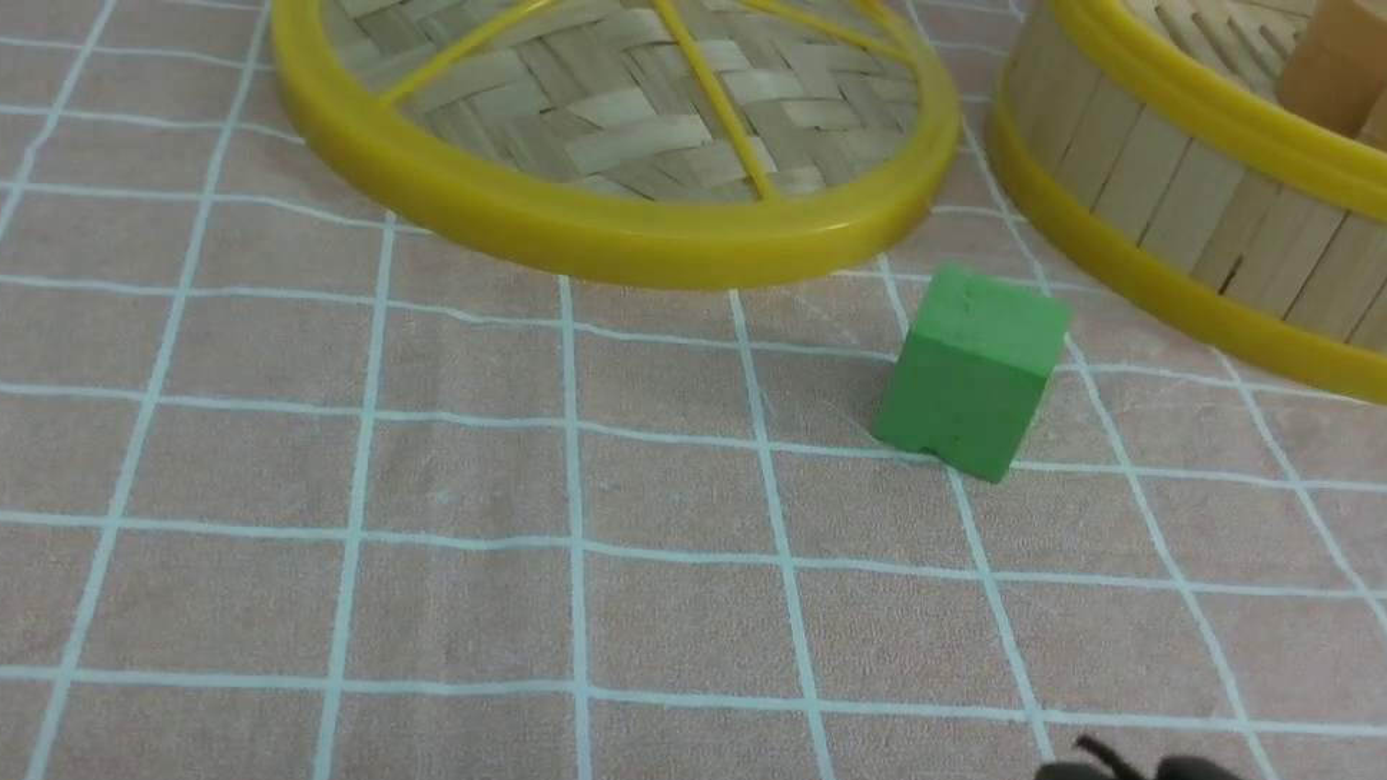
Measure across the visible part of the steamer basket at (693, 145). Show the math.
Physical size ≈ 19.9 cm
Edge pixels: (311, 144), (955, 144)
Size in the image = 955 - 311 = 644 px
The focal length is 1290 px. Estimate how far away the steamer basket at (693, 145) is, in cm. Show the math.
Distance from the camera = focal length · physical size / size in the image = 1290 · 19.9 / 644 = 39.9 cm
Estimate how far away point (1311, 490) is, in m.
0.339
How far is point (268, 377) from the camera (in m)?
0.307
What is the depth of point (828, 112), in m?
0.396
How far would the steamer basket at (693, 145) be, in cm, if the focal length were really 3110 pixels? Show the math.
Distance from the camera = focal length · physical size / size in the image = 3110 · 19.9 / 644 = 96.1 cm
